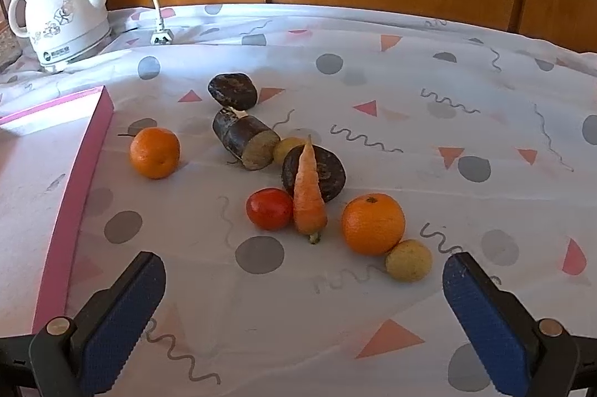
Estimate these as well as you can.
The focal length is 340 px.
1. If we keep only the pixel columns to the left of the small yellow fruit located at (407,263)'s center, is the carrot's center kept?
Yes
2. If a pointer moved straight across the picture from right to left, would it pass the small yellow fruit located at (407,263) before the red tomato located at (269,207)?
Yes
